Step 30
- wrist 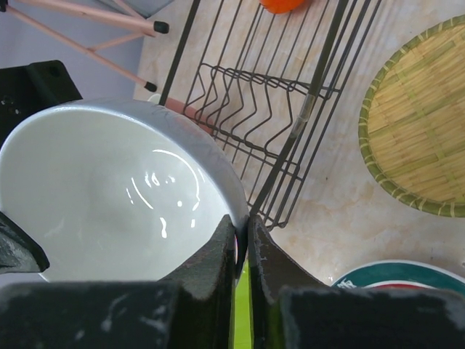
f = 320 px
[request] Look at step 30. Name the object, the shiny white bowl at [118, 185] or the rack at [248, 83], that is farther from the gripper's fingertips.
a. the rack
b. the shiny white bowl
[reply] a
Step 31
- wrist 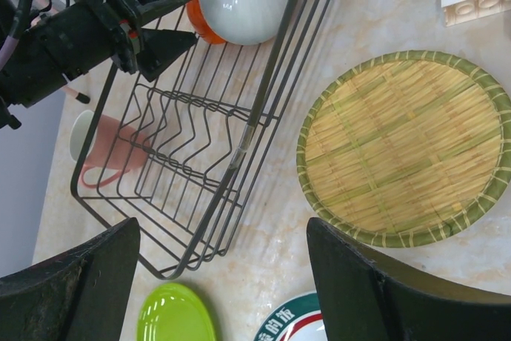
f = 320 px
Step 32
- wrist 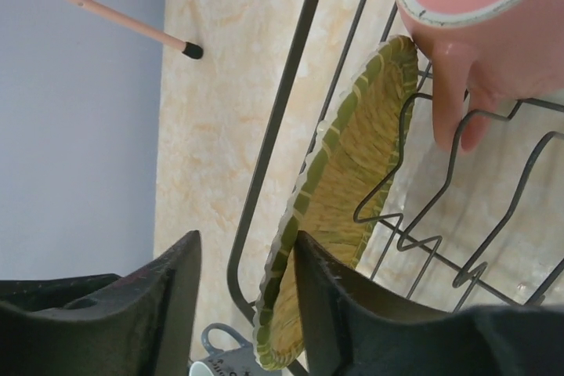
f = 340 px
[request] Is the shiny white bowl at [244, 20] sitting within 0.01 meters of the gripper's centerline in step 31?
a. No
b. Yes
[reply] a
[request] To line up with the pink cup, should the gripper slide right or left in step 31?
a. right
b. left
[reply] b
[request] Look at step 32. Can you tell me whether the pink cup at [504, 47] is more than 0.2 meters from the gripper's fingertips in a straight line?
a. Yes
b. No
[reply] b
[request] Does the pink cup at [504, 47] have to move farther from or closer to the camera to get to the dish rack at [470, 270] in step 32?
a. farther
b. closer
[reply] a
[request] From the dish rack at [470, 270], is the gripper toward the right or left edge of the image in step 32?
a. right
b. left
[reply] b
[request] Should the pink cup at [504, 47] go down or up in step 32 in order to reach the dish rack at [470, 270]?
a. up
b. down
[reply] b
